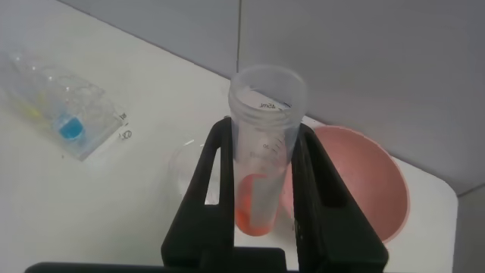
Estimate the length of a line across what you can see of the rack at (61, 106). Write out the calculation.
Actual span ≈ 10.6 cm
Opposite edges: (34, 124), (72, 73)
Span in the image = √((72 − 34)² + (124 − 73)²) = 64 px
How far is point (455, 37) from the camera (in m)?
0.24
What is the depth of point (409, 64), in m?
0.28
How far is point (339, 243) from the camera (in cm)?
6.8
